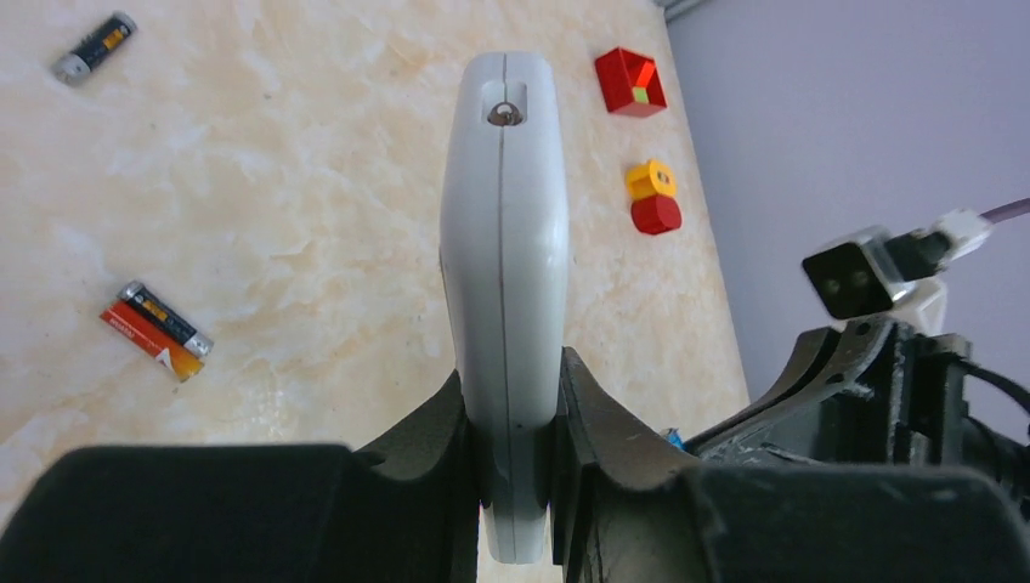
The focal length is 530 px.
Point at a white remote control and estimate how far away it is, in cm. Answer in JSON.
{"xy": [505, 230], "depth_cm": 6.8}
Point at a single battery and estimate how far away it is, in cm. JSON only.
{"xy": [95, 46], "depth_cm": 22.7}
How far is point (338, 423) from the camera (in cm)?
28.5
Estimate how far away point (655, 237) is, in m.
0.627
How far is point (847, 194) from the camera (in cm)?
71.8
